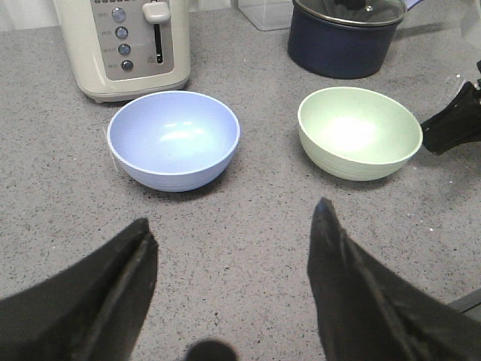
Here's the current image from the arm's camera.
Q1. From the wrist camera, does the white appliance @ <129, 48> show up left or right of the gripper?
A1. For the white appliance @ <129, 48>, it's left.

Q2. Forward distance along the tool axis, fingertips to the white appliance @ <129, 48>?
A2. The white appliance @ <129, 48> is 36 centimetres ahead.

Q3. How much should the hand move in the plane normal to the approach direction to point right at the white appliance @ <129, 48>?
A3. It's 12 centimetres left and 5 centimetres up in the gripper's frame.

